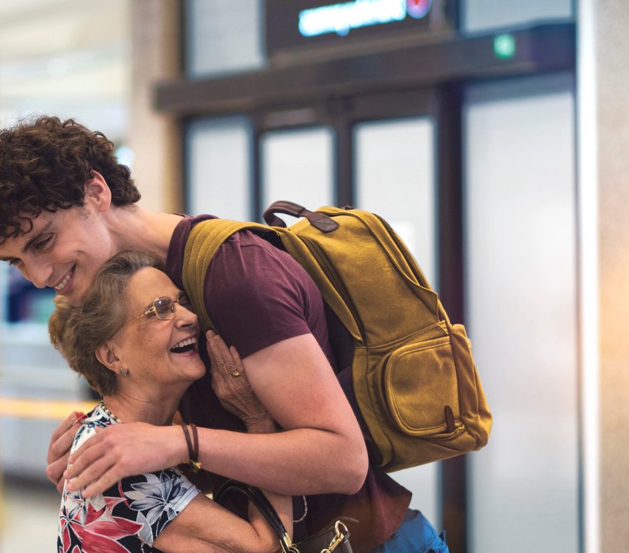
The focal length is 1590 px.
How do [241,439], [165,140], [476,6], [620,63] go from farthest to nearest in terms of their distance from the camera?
[165,140] → [476,6] → [620,63] → [241,439]

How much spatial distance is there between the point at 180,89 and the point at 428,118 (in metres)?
1.89

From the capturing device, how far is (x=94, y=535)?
2304mm

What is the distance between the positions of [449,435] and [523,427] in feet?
14.4

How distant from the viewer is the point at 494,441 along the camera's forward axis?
22.7 feet

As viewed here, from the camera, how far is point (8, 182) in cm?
234

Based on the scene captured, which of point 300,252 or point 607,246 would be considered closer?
point 300,252

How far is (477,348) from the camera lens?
7072 mm

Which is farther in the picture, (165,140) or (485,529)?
(165,140)

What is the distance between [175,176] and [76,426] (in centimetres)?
635

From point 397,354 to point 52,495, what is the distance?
39.1 ft

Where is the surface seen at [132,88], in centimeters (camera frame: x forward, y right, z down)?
(902, -103, -106)

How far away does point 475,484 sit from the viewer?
7053 millimetres

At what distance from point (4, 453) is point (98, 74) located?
4.09 metres

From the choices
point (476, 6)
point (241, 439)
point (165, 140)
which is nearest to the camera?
point (241, 439)

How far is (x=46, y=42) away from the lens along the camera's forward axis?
12228mm

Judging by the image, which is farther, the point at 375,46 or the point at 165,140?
the point at 165,140

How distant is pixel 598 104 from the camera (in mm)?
5621

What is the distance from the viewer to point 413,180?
23.9 feet

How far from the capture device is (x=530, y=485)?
6.78m

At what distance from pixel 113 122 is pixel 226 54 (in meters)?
11.4

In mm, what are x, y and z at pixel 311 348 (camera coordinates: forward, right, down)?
(2269, -4, 102)

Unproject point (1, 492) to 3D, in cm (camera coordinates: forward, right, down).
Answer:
(1362, -268, 185)
